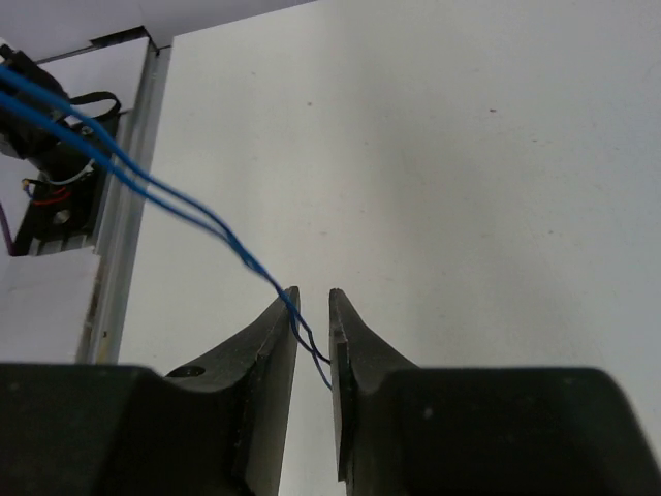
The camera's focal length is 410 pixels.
**Question:** Estimate the camera's range to the point at 152,70. Give it in centimetres. Leave out the unit.
**Answer:** 63.8

**Question:** depth from camera for the point at 146,200
Give it in centimetres. Leave out the unit.
**Answer:** 47.2

**Question:** In this image, which is closer: the point at 111,57 or the point at 304,352?
**Answer:** point at 304,352

**Question:** What's the range from the camera to the point at 502,273? Give it in centimetres. Leave out the unit.
**Answer:** 34.7

**Question:** Find the depth of the point at 298,247. Give it in centimetres. Leave out the unit.
**Answer:** 39.9

**Question:** please estimate depth for the point at 223,302
Give it in centimetres. Leave out the unit.
**Answer:** 38.1

**Question:** How much is the distance from the point at 146,200 to the point at 111,57? Give it in centimetres. Leave out the unit.
**Answer:** 35.1

